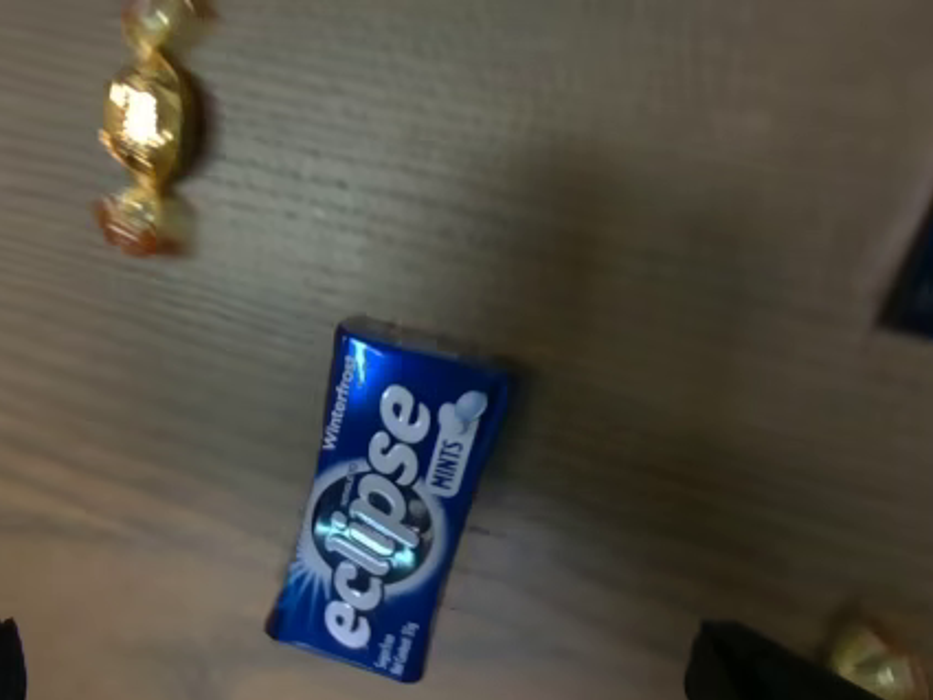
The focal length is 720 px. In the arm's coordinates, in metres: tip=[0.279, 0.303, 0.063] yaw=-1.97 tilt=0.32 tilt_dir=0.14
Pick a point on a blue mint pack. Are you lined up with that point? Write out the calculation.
Blue mint pack: pixel (389, 534)
Going straight down, the gripper lands at: (409, 497)
Offset right in the image: about -0.004 m
Offset up in the image: about -0.009 m
Image right, in the arm's axes = (cos(yaw), sin(yaw)) = (cos(-1.97), sin(-1.97)) = (-0.389, -0.921)
Image up, in the arm's axes = (-sin(yaw), cos(yaw)) = (0.921, -0.389)
Move = offset right * image right + offset up * image up = -0.004 * (-0.389, -0.921) + (-0.009) * (0.921, -0.389) = (-0.007, 0.007) m
Goal = tip + move = (0.279, 0.303) + (-0.007, 0.007) = (0.272, 0.310) m
Length of the move = sqrt((-0.007)^2 + 0.007^2) = 0.010 m
Lined up (within 0.02 m)? 0.010 < 0.02, so yes
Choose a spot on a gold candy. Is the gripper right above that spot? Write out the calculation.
Gold candy: pixel (145, 128)
Going straight down, the gripper lands at: (409, 497)
Offset right in the image: about -0.060 m
Offset up in the image: about 0.073 m
Image right, in the arm's axes = (cos(yaw), sin(yaw)) = (cos(-1.97), sin(-1.97)) = (-0.389, -0.921)
Image up, in the arm's axes = (-sin(yaw), cos(yaw)) = (0.921, -0.389)
Move = offset right * image right + offset up * image up = -0.060 * (-0.389, -0.921) + 0.073 * (0.921, -0.389) = (0.091, 0.027) m
Goal = tip + move = (0.279, 0.303) + (0.091, 0.027) = (0.370, 0.330) m
Length of the move = sqrt(0.091^2 + 0.027^2) = 0.095 m
Lined up (within 0.02 m)? 0.095 >= 0.02, so no
